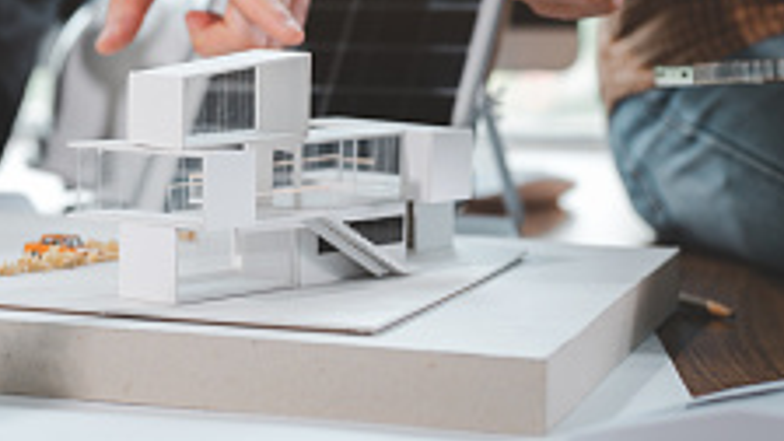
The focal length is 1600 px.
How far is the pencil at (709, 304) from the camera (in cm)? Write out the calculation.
Edge pixels: (678, 298), (733, 314)
True size parallel to the image plane ~ 3.8 cm
Size in the image = sqrt((733 - 678)**2 + (314 - 298)**2) = 57 px
Depth = focal length * true size / size in the image = 1600 * 3.8 / 57 = 106.7 cm
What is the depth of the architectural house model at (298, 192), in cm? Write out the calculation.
Edge pixels: (80, 193), (472, 142)
True size parallel to the image plane ~ 21.2 cm
Size in the image = sqrt((472 - 80)**2 + (193 - 142)**2) = 395 px
Depth = focal length * true size / size in the image = 1600 * 21.2 / 395 = 85.9 cm
